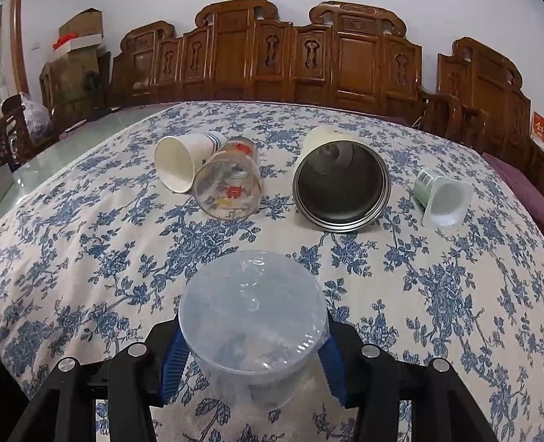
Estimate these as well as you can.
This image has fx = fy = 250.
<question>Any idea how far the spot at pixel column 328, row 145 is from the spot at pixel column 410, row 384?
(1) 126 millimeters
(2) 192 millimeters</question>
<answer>(2)</answer>
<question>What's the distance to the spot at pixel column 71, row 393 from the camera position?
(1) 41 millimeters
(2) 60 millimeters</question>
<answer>(1)</answer>
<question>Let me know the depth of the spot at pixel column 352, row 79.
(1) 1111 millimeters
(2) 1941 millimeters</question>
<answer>(1)</answer>
